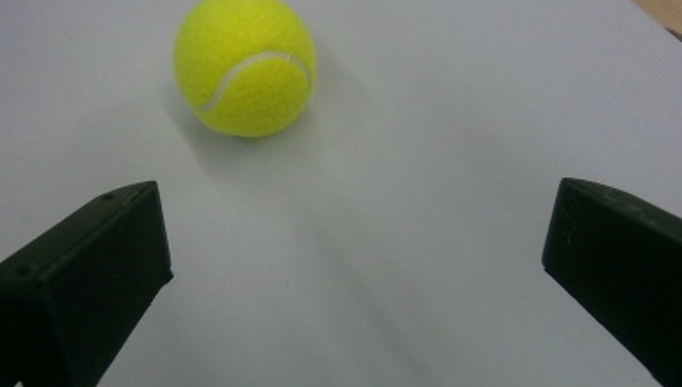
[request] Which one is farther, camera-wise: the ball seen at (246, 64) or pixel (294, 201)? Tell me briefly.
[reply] Pixel (294, 201) is the more distant one.
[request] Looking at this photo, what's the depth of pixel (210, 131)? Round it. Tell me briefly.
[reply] Pixel (210, 131) sits about 21 cm away.
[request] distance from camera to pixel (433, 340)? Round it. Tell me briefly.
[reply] I'd say 18 cm.
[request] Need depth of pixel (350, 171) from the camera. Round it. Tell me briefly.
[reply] 21 cm, roughly.
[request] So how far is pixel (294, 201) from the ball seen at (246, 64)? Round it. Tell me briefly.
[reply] roughly 7 cm
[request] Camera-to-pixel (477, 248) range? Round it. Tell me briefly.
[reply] 20 cm.
